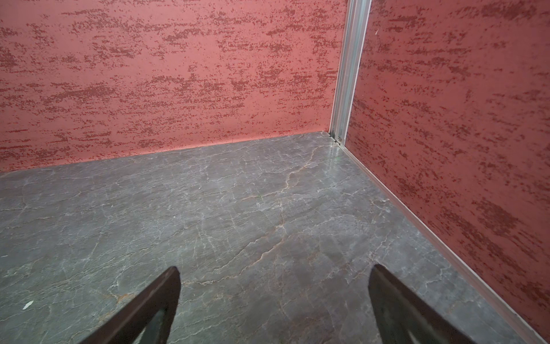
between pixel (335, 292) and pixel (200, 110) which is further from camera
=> Pixel (200, 110) lies farther out.
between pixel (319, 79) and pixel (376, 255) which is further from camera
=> Pixel (319, 79) lies farther out.
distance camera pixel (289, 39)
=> I'd say 39.6 cm.
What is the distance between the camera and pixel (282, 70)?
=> The camera is 42.4 cm from pixel (282, 70).
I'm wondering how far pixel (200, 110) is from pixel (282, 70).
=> 20.1 cm or so.
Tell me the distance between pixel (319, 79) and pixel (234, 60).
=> Roughly 19.8 cm.
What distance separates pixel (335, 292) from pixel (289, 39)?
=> Best guess: 41.7 cm.
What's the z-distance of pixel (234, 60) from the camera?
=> Its depth is about 39.4 cm.
